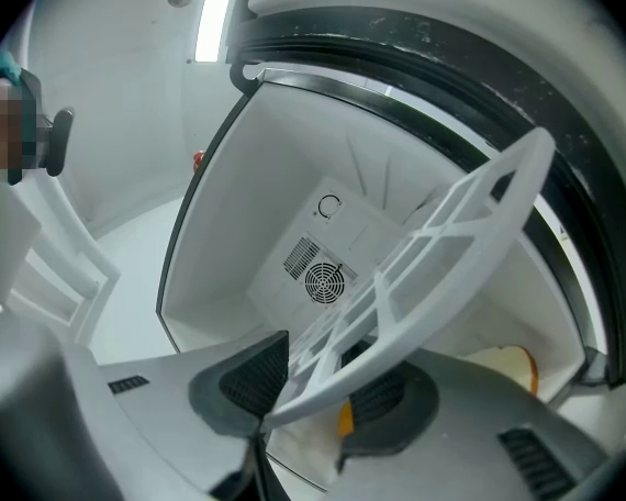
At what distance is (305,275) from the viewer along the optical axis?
0.34 m

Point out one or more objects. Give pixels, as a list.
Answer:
- shelf (438, 238)

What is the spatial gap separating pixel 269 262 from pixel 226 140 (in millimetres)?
268

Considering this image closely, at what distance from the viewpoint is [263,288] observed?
382mm

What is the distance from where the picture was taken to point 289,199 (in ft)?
0.96

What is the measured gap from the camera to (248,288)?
39.2 centimetres

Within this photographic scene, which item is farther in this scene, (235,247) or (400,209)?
(235,247)

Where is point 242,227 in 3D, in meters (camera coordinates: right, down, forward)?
(-0.113, -0.036, 0.252)

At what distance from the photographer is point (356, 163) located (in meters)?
0.16

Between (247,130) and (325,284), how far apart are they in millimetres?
267

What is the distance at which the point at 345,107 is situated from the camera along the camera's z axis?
0.10 m

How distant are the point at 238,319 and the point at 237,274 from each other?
9.8 centimetres

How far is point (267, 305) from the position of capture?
0.38 meters

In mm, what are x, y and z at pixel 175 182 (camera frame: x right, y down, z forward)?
(-1621, -795, 1548)

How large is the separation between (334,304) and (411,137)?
28.5 centimetres

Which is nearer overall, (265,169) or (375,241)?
(265,169)

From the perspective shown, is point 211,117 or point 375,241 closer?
point 375,241

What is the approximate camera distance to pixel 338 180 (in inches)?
11.34
